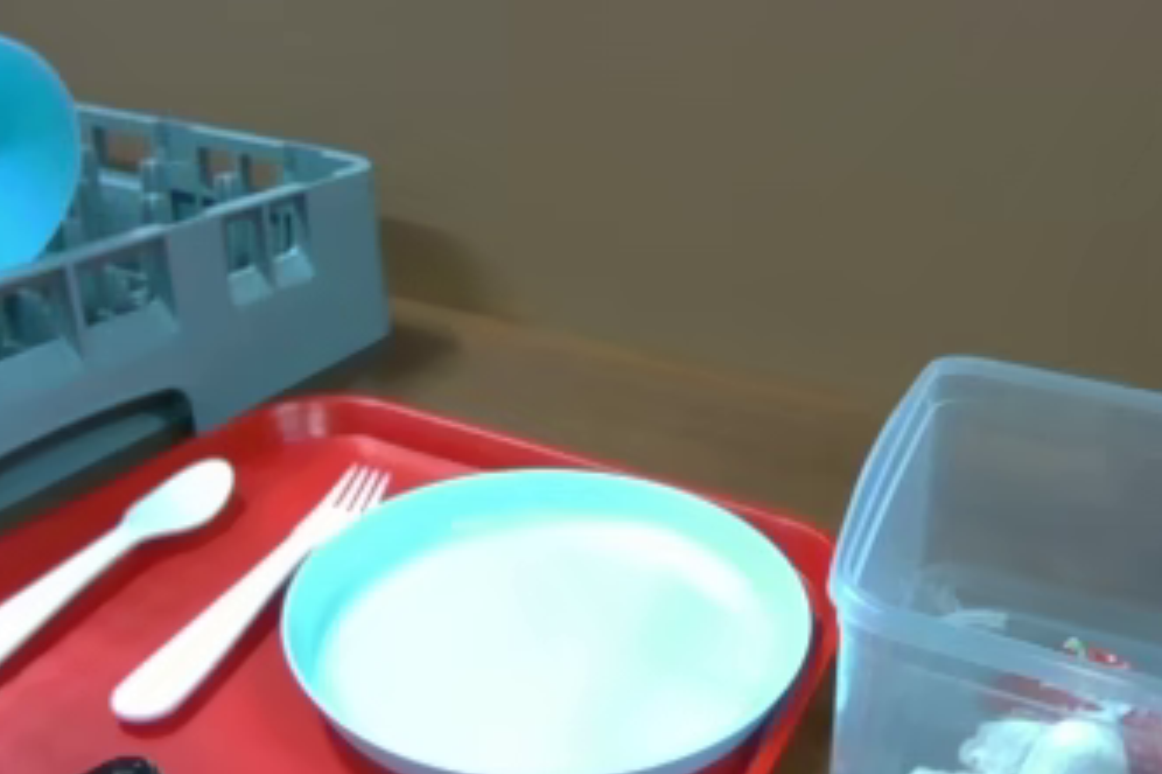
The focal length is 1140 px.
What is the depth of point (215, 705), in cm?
36.4
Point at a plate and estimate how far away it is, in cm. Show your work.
Pixel: (547, 618)
Opposite edges: (285, 637), (810, 637)
Span in pixels = 810 - 285 = 525 px
True span: about 17.8 cm
Depth = focal length * true span / span in pixels = 1140 * 17.8 / 525 = 38.7 cm
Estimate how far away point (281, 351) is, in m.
0.58
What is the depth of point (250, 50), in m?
0.69
